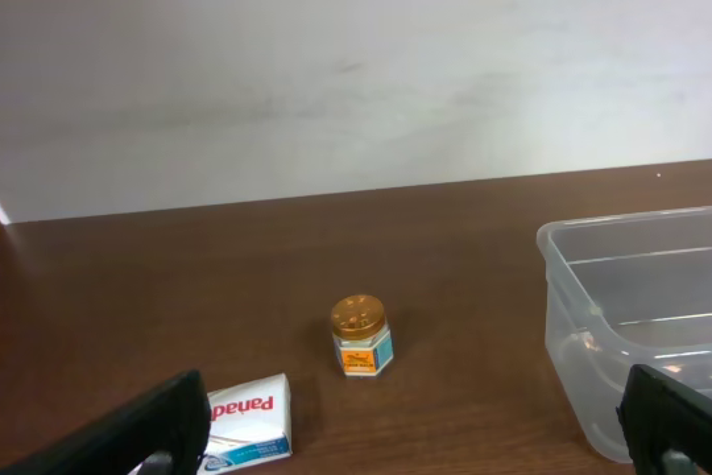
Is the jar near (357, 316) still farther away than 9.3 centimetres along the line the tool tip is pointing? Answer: yes
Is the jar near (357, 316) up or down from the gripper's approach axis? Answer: down
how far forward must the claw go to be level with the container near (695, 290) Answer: 20.4 centimetres
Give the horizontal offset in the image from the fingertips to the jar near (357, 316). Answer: 4.3 centimetres left
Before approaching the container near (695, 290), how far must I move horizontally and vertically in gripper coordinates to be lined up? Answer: 21.2 centimetres right; 10.7 centimetres down
